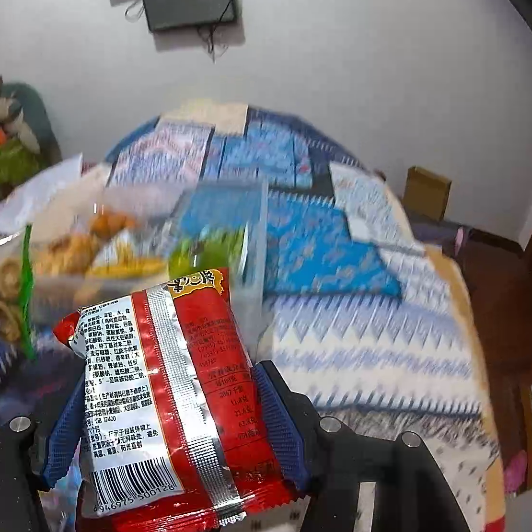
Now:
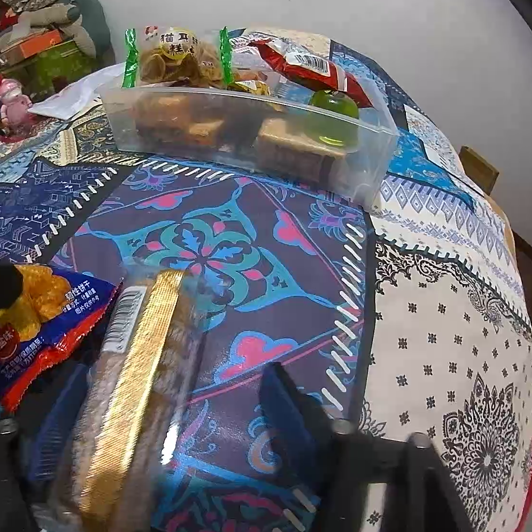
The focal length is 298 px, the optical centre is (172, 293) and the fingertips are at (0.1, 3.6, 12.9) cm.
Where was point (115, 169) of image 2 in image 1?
[16, 351]
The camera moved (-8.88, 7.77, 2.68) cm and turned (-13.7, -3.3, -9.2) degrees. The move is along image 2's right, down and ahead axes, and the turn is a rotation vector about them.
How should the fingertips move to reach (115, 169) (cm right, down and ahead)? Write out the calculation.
Same point in image 1: (16, 351)
Lens distortion: too large to triangulate
Estimated depth ≈ 24.3 cm
Right of the camera ≈ -5.0 cm
Down from the camera ≈ -11.0 cm
Offset = (right, down, depth) − fingertips = (-5.0, -11.0, 24.3) − (0.1, 3.6, 12.9) = (-5.1, -14.6, 11.4) cm
If I closed now, would that point be between the fingertips? no
